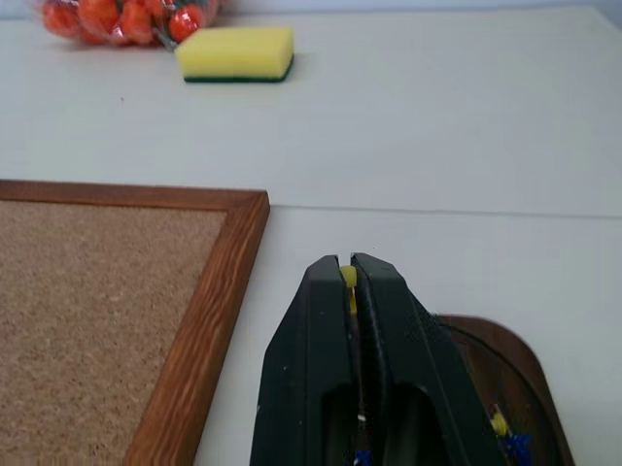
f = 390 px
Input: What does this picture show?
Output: A dark gripper reaches over a white surface with a wood-framed cork board, a brown rounded item, a sponge and a clear bag of small red tomatoes.
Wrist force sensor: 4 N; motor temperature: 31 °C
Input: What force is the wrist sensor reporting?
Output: The wrist force sensor is reporting 4 N.
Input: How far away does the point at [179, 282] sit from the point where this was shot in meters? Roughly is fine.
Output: 0.18 meters
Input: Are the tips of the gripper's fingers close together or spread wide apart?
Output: The tips of the gripper's fingers are close together.
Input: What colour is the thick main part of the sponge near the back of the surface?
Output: The thick main part of the sponge is yellow.
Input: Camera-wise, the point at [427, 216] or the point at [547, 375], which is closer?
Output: the point at [547, 375]
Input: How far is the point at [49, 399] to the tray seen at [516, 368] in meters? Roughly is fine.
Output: 0.18 meters
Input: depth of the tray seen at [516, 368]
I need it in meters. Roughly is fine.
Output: 0.14 meters
